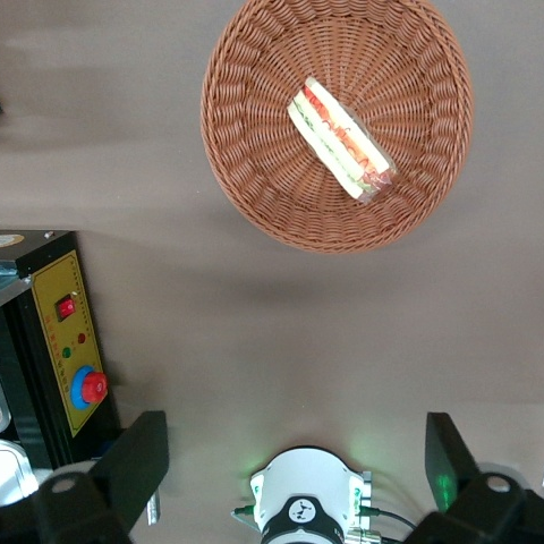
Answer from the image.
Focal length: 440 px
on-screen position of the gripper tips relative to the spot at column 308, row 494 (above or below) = above
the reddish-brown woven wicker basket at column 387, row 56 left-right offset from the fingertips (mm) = 74 to the right
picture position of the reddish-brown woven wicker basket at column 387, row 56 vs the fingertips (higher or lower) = higher
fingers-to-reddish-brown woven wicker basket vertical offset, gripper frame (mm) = 240 up
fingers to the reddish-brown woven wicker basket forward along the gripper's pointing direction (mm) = 364
